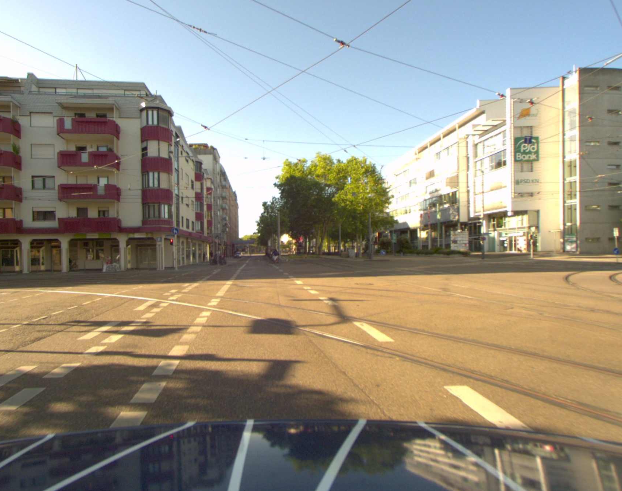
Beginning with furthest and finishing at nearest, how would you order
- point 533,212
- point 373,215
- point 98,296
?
point 533,212 → point 373,215 → point 98,296

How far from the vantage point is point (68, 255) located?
25.7 metres

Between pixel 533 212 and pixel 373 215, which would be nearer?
pixel 373 215

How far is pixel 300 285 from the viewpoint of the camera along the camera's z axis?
669 inches

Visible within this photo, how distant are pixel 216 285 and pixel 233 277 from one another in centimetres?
430

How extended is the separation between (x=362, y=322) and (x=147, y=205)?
82.1 ft

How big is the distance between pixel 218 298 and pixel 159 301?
1979 millimetres

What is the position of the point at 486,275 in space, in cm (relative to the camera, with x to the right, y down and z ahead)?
(966, 178, 2112)

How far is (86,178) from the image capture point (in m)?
26.2

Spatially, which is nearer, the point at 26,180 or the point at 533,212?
the point at 26,180

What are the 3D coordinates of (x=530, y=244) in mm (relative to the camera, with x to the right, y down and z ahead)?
(35666, -23, 63556)

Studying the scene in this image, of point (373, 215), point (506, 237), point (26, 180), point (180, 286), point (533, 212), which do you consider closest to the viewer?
point (180, 286)

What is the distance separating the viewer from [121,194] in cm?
2684

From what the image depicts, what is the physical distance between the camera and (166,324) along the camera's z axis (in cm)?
710

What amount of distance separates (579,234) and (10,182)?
6923 cm

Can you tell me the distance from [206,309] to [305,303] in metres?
3.51

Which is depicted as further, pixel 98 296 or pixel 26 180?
pixel 26 180

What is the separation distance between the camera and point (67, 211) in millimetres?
25662

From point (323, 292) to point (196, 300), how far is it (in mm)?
5634

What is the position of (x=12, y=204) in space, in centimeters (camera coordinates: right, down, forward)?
(-2562, -362, 2437)

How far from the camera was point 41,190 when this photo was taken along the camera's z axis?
82.2 feet

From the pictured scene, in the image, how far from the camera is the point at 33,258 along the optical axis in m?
27.8

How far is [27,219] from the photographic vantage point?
24.7m
